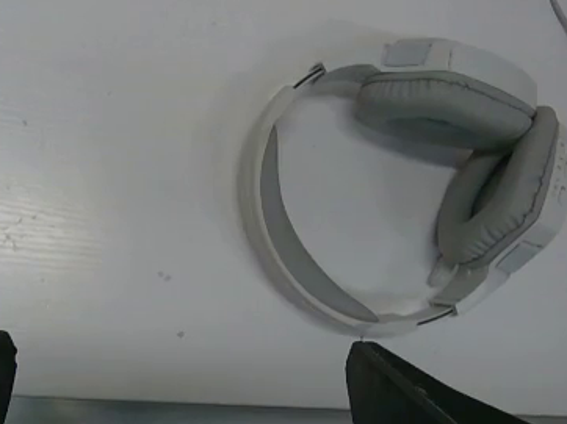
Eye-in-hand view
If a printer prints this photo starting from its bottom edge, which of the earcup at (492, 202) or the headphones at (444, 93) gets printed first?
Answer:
The earcup
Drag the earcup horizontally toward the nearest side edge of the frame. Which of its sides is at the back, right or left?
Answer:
Left
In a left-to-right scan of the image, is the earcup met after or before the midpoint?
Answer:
After
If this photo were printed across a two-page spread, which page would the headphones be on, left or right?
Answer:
Right
